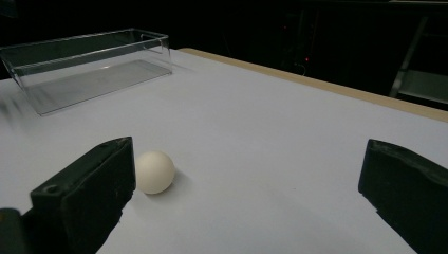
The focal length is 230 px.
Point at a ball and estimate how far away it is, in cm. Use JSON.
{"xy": [154, 171], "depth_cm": 20.0}
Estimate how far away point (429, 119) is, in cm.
32.0
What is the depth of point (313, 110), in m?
0.35
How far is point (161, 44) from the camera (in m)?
0.46
